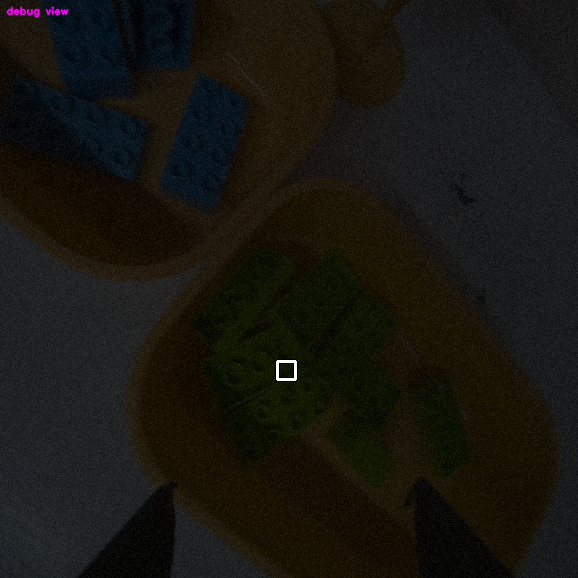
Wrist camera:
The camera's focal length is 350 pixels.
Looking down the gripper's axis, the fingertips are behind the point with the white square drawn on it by 114 mm.
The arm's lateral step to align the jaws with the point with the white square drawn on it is 4 mm left.
